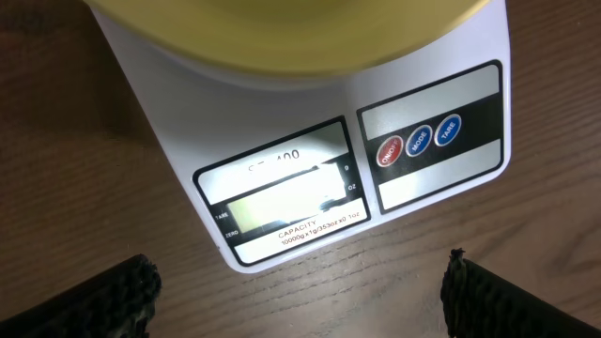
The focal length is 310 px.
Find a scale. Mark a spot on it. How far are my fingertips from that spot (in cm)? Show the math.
Where the fingertips would meet: pixel (299, 277), depth ~ 9.5 cm
Scale: pixel (305, 163), depth ~ 13.3 cm
Ahead = object depth - fingertip depth = 13.3 - 9.5 = 3.8 cm
Right of the fingertips ~ 0.2 cm
Down from the fingertips ~ -3.6 cm
Total distance = sqrt(ahead**2 + right**2 + down**2) = sqrt(3.8**2 + 0.2**2 + (-3.6)**2) = 5.2 cm
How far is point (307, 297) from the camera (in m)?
0.178
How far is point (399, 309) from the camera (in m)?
0.190
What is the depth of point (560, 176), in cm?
18.0
